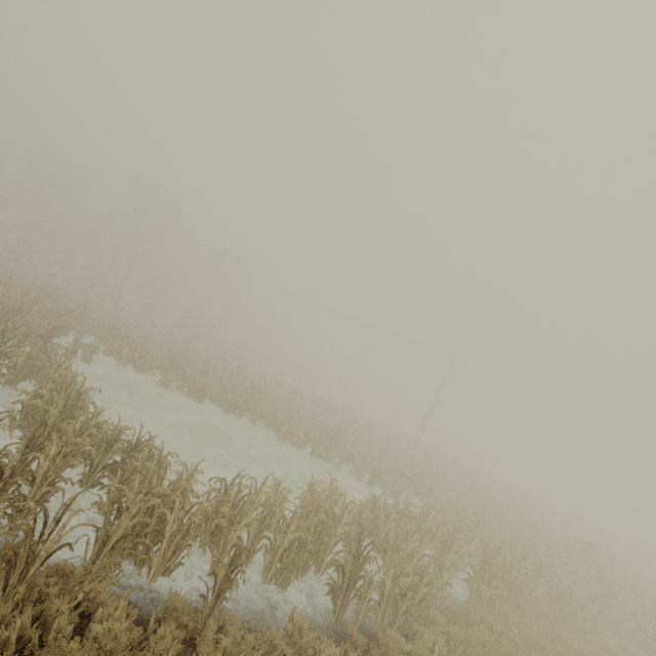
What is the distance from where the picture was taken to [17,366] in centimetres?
1067

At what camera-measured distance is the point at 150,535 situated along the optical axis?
6.20 meters

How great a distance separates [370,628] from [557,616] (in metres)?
8.61

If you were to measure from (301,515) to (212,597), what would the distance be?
4.62 metres

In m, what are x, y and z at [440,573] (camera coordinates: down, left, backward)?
(6.95, -3.18, -9.28)

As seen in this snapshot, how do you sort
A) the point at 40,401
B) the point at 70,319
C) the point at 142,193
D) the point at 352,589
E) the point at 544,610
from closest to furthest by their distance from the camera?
the point at 352,589 → the point at 40,401 → the point at 544,610 → the point at 70,319 → the point at 142,193

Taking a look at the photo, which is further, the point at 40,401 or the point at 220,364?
the point at 220,364

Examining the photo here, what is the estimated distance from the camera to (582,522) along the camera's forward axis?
32.2m

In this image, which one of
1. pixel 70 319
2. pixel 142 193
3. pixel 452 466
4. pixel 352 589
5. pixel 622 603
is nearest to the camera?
pixel 352 589

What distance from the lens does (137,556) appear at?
6238 mm

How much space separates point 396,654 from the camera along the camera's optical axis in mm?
6230

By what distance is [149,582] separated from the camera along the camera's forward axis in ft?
19.8

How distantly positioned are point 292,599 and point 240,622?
5.67 feet

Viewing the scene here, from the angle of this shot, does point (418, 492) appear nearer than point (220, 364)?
Yes

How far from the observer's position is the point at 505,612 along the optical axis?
1040 cm

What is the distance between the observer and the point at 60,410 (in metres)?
8.22

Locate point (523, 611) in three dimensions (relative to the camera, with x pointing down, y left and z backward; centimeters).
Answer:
(1012, -697, -1171)

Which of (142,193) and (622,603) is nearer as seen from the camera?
(622,603)

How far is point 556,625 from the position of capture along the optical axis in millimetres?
10648

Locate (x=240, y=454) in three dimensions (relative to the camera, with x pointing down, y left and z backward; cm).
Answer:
(592, 410, -1534)
